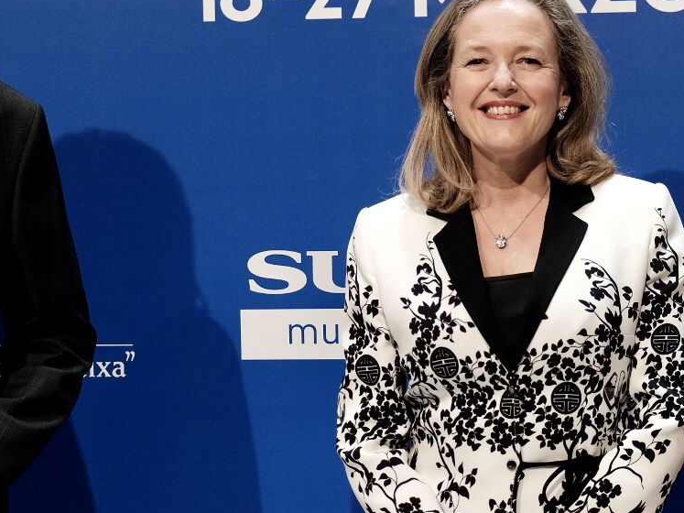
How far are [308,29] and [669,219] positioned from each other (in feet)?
3.22

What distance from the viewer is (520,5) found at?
2.32 m

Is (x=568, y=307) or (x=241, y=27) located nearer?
(x=568, y=307)

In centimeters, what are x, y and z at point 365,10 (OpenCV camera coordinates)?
(5, -49, 294)

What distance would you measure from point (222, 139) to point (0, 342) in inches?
25.0

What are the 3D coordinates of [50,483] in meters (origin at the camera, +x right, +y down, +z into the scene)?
(-0.60, 0.47, 3.07)

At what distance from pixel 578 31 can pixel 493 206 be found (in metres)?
0.31

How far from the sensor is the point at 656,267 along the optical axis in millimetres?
2213

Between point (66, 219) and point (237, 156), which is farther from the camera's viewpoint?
point (237, 156)

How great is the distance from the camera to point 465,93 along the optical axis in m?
2.28

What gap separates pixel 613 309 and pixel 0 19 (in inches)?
59.8

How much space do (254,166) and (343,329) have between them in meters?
0.38

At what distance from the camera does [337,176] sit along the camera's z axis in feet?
9.74

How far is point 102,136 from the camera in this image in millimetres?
3031

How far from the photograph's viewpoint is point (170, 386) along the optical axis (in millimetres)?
3022

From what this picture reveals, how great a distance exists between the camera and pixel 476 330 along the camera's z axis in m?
2.20

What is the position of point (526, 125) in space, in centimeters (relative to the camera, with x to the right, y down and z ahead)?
(28, -20, 225)

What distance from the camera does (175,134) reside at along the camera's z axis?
300cm

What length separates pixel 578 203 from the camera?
228cm

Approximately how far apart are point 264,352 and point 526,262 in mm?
877
